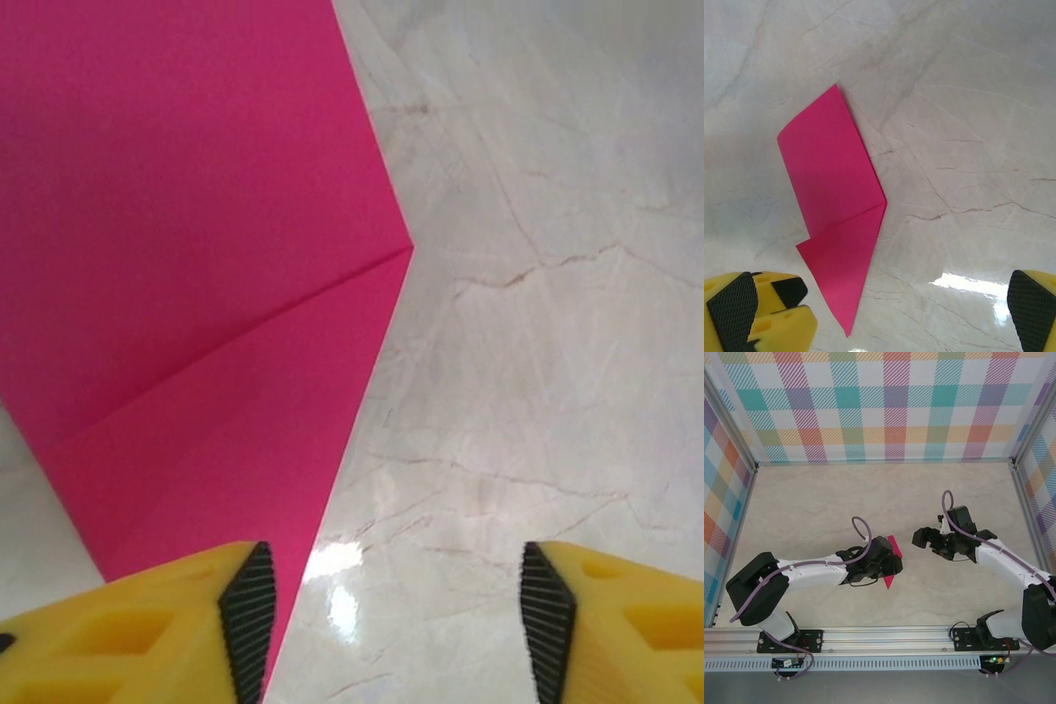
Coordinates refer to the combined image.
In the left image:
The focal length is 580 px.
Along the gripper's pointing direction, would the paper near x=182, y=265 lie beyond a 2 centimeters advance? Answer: Yep.
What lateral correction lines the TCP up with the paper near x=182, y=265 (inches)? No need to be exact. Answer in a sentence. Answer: The horizontal offset in the image from the tool tip to the paper near x=182, y=265 is 2 inches to the left.
